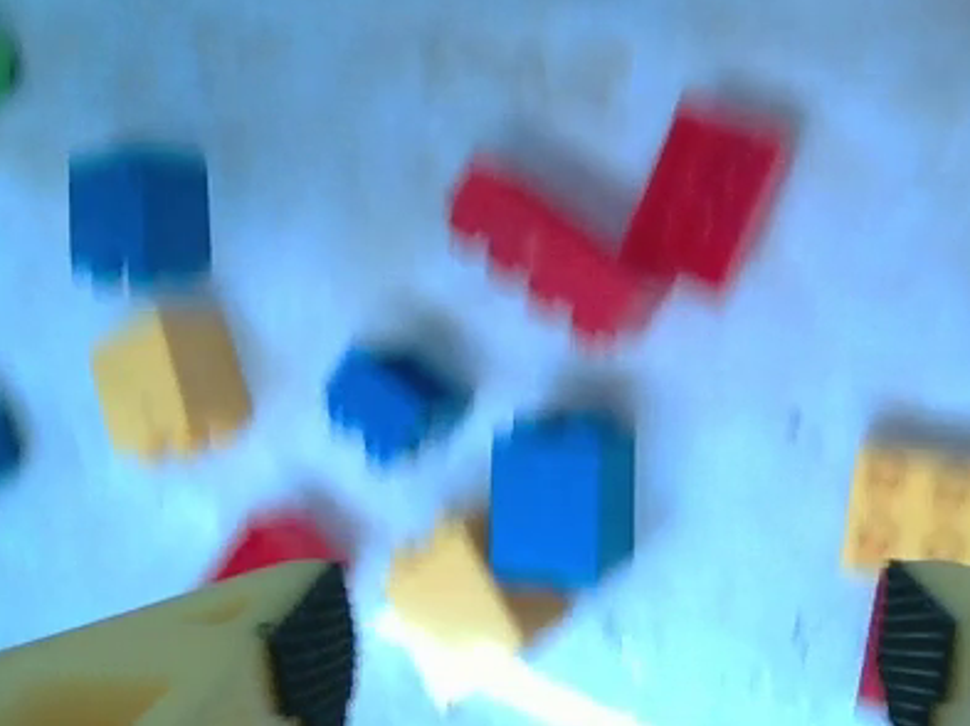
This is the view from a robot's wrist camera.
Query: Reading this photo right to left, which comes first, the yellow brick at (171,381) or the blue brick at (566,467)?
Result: the blue brick
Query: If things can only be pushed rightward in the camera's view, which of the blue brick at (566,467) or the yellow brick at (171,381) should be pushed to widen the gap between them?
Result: the blue brick
